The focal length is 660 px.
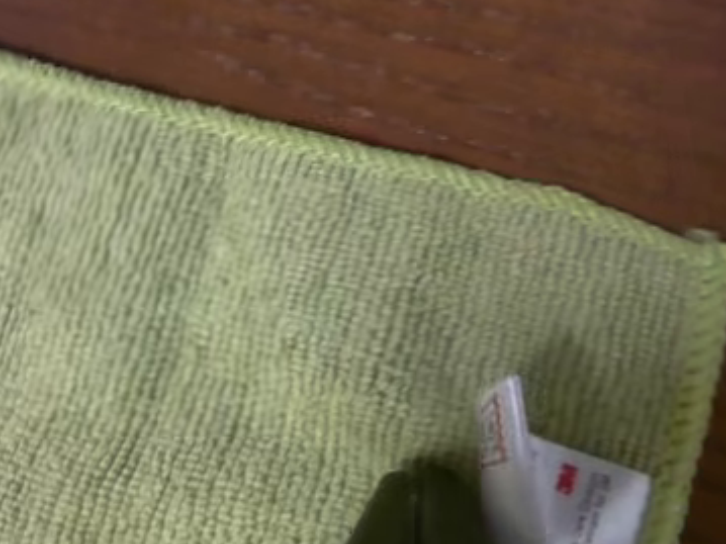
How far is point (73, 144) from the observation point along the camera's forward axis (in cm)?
12.1

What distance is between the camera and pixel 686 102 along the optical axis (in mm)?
100

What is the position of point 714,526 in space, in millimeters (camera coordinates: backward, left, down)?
(-91, -51, 37)

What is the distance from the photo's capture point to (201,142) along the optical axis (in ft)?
0.381

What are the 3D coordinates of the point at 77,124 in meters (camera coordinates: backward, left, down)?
(-0.122, 0.051, -0.027)

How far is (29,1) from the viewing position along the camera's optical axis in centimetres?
12.8

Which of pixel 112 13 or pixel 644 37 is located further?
pixel 112 13

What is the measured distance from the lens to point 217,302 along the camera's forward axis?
0.365ft

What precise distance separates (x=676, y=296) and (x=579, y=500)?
34 millimetres

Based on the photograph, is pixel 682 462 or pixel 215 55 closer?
pixel 682 462

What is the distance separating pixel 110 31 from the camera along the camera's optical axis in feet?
0.405

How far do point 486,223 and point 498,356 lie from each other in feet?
0.070

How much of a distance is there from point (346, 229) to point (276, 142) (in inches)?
0.78

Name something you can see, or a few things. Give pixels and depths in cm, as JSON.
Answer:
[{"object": "white label", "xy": [567, 524], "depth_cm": 9.2}, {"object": "cloth", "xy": [174, 324], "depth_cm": 11.2}]

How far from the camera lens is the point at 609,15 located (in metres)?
0.105

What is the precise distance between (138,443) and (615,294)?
81 mm

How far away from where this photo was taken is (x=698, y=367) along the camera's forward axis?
94 mm
